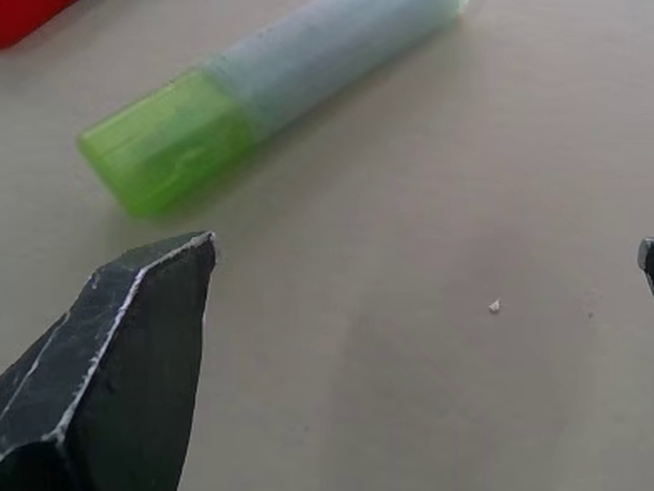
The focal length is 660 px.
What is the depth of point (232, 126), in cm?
16.4
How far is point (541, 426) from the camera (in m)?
0.12
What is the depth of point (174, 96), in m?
0.16
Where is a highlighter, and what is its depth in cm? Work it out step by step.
Location: (191, 131)
Edges: (256, 34), (303, 113)
Size in pixels = √((303 − 256)² + (113 − 34)²) = 92 px
Actual size ≈ 2.4 cm
Depth = focal length × actual size / size in pixels = 660 × 2.4 / 92 = 17.2 cm
